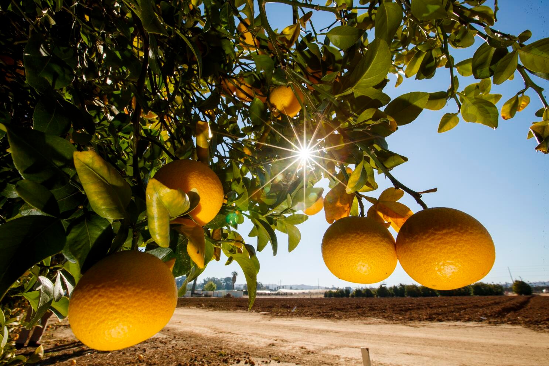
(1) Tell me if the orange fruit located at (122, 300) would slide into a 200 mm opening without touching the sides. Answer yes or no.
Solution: yes
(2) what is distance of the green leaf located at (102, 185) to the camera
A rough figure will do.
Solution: The green leaf located at (102, 185) sits about 242 mm away.
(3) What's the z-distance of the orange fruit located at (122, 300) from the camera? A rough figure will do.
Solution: Roughly 247 mm.
